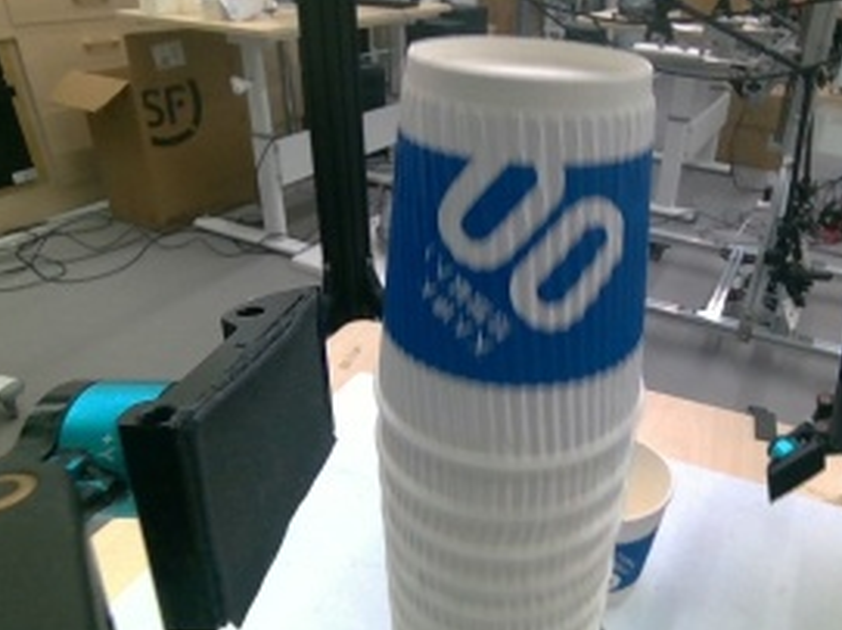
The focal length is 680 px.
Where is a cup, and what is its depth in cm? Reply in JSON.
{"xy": [647, 495], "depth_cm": 41.7}
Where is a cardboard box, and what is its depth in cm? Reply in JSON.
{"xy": [163, 107], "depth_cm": 223.6}
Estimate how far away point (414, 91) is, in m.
0.149
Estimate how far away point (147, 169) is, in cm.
227.1
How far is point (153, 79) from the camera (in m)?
2.175
